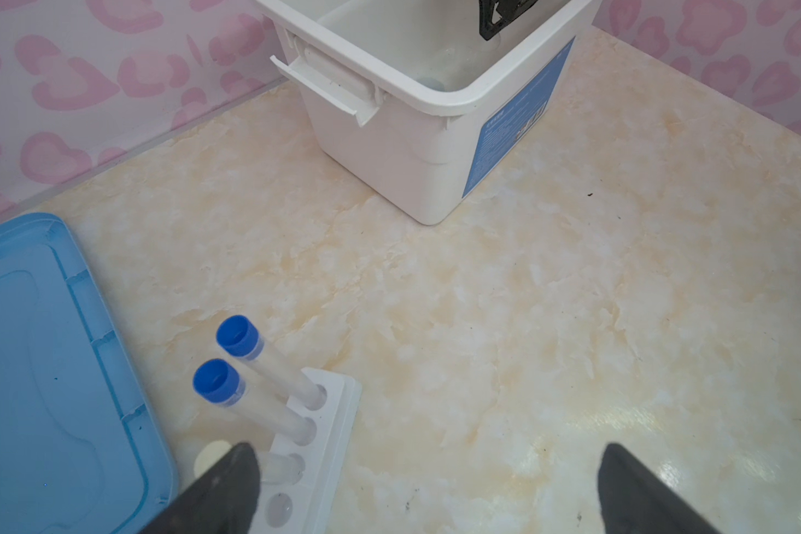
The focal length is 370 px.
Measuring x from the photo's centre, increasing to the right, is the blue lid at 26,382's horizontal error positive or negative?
negative

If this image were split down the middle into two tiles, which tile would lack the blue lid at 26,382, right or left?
right

